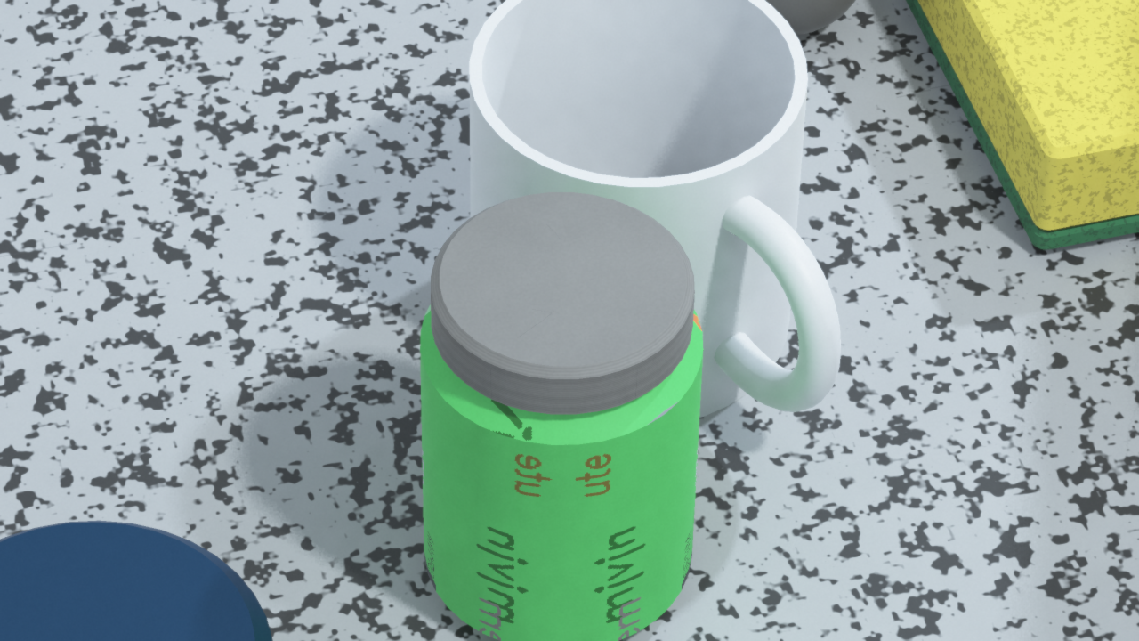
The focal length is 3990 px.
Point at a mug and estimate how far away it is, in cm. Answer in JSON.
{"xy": [665, 122], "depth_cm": 100.6}
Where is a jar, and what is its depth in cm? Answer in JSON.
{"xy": [560, 419], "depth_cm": 86.7}
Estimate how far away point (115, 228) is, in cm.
102.1
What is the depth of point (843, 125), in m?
1.052
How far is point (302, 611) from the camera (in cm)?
93.3
